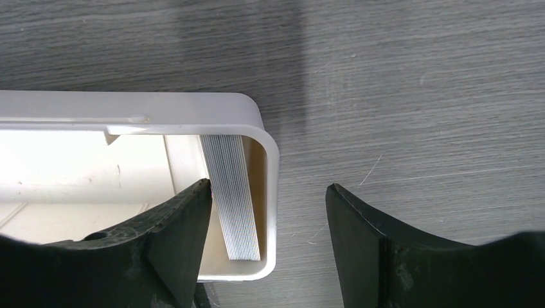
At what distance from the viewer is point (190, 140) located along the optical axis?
0.584 ft

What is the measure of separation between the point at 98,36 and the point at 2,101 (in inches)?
2.26

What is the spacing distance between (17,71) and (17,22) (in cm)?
2.8

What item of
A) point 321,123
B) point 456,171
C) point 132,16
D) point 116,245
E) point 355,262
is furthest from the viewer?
point 456,171

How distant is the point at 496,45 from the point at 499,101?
37 millimetres

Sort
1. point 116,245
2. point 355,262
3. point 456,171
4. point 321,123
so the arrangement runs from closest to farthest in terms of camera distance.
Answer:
point 116,245
point 355,262
point 321,123
point 456,171

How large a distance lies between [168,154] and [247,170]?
0.235 ft

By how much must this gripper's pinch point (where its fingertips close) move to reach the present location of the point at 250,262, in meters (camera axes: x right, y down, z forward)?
(-0.010, 0.045, 0.011)

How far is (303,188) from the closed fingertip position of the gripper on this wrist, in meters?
0.06

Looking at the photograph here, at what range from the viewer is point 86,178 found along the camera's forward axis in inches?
7.51

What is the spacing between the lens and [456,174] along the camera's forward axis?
0.20m

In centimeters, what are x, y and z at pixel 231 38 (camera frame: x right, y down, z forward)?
(-2.3, -6.3, 14.9)

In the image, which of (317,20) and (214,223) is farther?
(214,223)

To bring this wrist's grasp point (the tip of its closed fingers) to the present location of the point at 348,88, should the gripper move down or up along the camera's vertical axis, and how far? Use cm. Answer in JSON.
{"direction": "up", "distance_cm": 5.6}

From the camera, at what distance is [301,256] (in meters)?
0.24

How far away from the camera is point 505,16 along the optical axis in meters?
0.15

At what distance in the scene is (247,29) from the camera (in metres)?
0.15

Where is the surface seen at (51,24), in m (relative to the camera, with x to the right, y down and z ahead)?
(-0.117, -0.068, 0.144)

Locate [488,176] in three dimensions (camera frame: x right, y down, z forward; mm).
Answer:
(156, 16, 200)

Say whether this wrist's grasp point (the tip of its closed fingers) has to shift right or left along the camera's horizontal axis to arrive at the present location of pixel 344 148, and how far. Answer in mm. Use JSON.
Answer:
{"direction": "right", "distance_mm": 50}

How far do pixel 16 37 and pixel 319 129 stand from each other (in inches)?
6.90

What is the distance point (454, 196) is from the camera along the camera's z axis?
8.24 inches

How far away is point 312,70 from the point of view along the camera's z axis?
0.16 meters

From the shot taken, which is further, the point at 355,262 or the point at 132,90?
the point at 132,90

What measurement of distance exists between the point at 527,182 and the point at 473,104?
0.291 ft

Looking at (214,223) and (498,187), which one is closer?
(214,223)

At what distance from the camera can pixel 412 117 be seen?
17.5 centimetres
